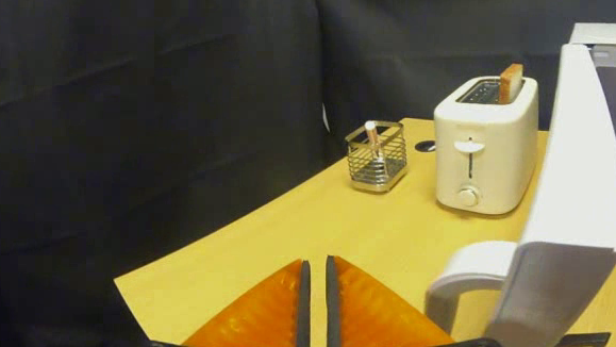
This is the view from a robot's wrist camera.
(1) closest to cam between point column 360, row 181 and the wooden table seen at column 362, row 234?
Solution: The wooden table seen at column 362, row 234 is closest.
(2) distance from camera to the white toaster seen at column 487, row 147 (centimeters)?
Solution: 37.5 cm from the camera.
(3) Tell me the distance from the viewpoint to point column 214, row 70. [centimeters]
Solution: Estimated at 79.0 cm.
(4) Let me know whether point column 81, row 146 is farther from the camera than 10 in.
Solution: yes
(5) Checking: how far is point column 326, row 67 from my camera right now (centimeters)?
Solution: Its depth is about 101.2 cm.
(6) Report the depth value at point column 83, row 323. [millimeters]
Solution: I'd say 721 mm.
